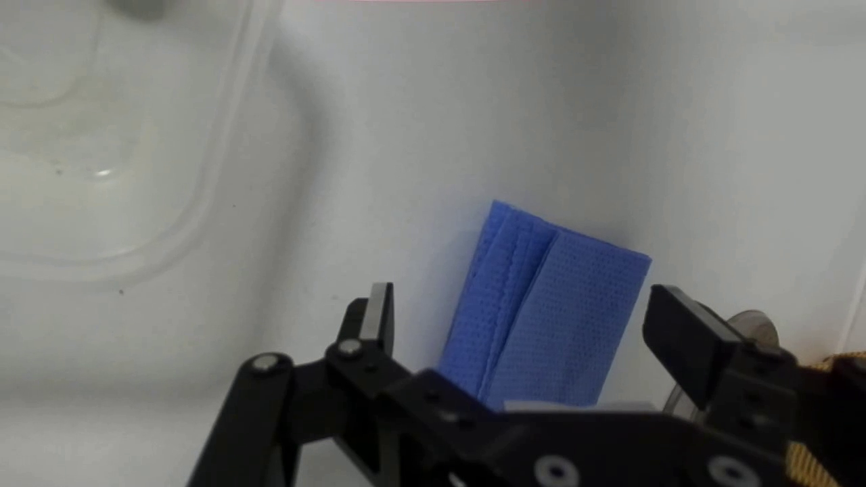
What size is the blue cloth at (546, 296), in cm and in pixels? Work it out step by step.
Real size ≈ 8.6 cm
Endpoints: (509, 399), (571, 231)
Size in the image = √((571 − 509)² + (399 − 231)²) = 179 px
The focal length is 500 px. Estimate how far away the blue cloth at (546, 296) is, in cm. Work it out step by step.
Distance from the camera = focal length × real size ÷ size in the image = 500 × 8.6 ÷ 179 = 24.0 cm
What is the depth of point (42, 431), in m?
0.148
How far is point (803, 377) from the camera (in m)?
0.114
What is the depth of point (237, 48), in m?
0.153
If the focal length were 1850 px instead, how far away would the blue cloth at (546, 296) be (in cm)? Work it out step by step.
Distance from the camera = focal length × real size ÷ size in the image = 1850 × 8.6 ÷ 179 = 88.9 cm
